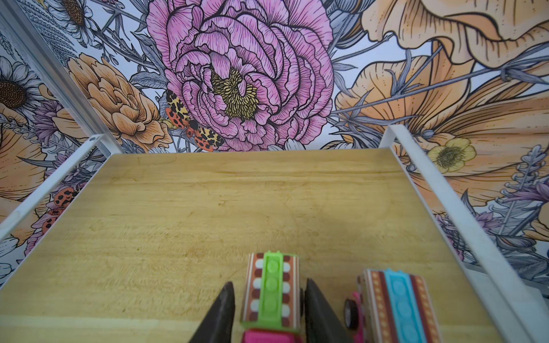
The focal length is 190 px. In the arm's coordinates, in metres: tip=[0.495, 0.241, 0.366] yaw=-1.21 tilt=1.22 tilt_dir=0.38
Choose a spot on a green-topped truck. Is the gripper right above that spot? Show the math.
Green-topped truck: pixel (272, 276)
Where the gripper would land: (267, 291)
Offset right in the image ≈ 0.003 m
Offset up in the image ≈ 0.003 m
Image right, in the arm's axes = (cos(yaw), sin(yaw)) = (cos(-1.21), sin(-1.21)) = (0.353, -0.936)
Image up, in the arm's axes = (-sin(yaw), cos(yaw)) = (0.936, 0.353)
Move = offset right × image right + offset up × image up = 0.003 × (0.353, -0.936) + 0.003 × (0.936, 0.353) = (0.004, -0.002) m
New position = tip + move = (0.495, 0.241) + (0.004, -0.002) = (0.499, 0.239) m
Length of the move = √(0.004² + (-0.002)²) = 0.004 m
Lined up (within 0.02 m)? 0.004 < 0.02, so yes
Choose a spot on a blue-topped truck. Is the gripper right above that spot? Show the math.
Blue-topped truck: pixel (398, 303)
Where the gripper would land: (267, 291)
Offset right in the image ≈ 0.055 m
Offset up in the image ≈ -0.008 m
Image right, in the arm's axes = (cos(yaw), sin(yaw)) = (cos(-1.21), sin(-1.21)) = (0.353, -0.936)
Image up, in the arm's axes = (-sin(yaw), cos(yaw)) = (0.936, 0.353)
Move = offset right × image right + offset up × image up = 0.055 × (0.353, -0.936) + (-0.008) × (0.936, 0.353) = (0.012, -0.054) m
New position = tip + move = (0.495, 0.241) + (0.012, -0.054) = (0.507, 0.187) m
Length of the move = √(0.012² + (-0.054)²) = 0.055 m
Lined up (within 0.02 m)? 0.055 ≥ 0.02, so no
